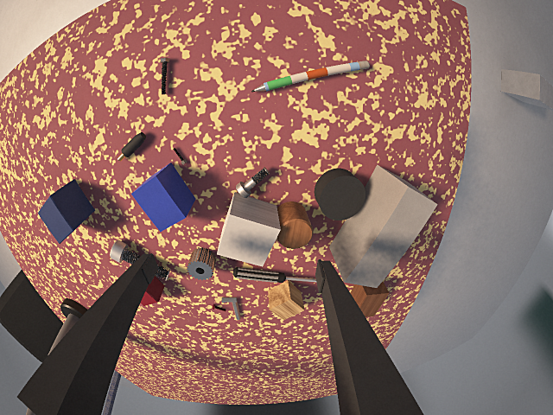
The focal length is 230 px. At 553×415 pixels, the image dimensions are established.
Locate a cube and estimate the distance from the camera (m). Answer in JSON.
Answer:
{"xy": [249, 230], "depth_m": 0.182}

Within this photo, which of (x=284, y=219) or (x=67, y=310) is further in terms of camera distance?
(x=67, y=310)

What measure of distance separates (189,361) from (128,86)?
1.666ft

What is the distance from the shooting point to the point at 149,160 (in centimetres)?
18.9

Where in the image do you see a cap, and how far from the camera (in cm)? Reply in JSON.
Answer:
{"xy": [340, 194], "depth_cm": 19.7}

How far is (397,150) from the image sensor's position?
20.2 centimetres

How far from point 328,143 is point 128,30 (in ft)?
0.72

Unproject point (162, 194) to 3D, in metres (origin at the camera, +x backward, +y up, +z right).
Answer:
(-0.167, 0.011, -0.093)

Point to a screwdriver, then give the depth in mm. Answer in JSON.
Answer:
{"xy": [265, 276], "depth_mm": 251}

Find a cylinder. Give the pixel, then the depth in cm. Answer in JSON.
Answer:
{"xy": [294, 226], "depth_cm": 19.2}

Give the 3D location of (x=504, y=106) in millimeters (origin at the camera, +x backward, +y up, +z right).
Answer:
(-935, 754, 1705)

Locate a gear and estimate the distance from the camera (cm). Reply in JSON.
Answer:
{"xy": [201, 261], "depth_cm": 22.0}

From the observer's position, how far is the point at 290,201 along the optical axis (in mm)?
219

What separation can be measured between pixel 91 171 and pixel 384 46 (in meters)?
0.32

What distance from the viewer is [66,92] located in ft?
0.46

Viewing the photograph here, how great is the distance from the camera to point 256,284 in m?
0.27

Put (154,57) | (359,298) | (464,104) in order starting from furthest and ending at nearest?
(359,298)
(464,104)
(154,57)

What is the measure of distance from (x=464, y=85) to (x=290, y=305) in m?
0.34

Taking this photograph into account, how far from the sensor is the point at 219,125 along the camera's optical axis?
0.595ft

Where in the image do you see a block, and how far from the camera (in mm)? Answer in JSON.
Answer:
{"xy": [165, 197], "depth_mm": 169}

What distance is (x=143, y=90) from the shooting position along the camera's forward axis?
15.7 cm

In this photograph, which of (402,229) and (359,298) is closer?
(402,229)

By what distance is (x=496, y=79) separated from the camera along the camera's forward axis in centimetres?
84.2
